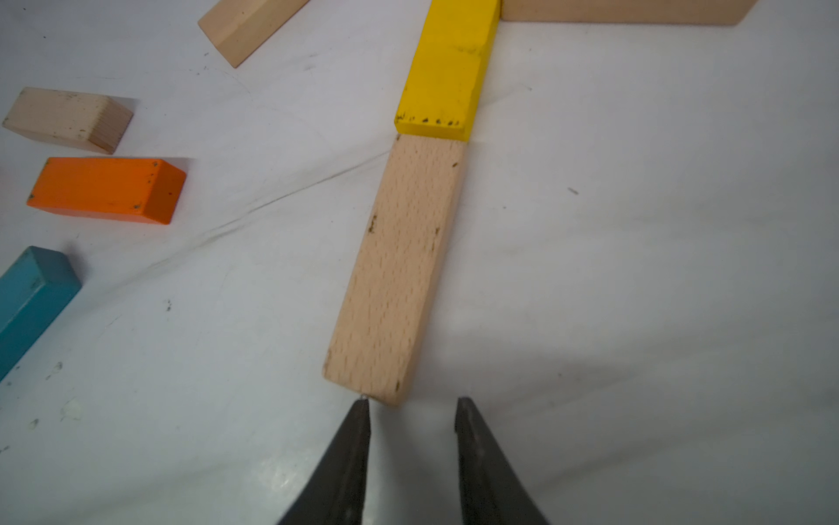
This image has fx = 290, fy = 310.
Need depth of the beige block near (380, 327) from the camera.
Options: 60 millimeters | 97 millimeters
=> 97 millimeters
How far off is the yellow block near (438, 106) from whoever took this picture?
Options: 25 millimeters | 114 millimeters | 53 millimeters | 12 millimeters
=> 114 millimeters
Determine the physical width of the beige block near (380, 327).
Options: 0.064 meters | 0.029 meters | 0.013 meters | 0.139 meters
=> 0.029 meters
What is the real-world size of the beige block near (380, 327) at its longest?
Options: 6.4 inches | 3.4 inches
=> 3.4 inches
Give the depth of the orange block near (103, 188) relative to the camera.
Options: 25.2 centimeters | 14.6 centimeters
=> 14.6 centimeters
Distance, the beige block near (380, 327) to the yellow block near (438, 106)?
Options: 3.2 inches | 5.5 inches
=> 3.2 inches
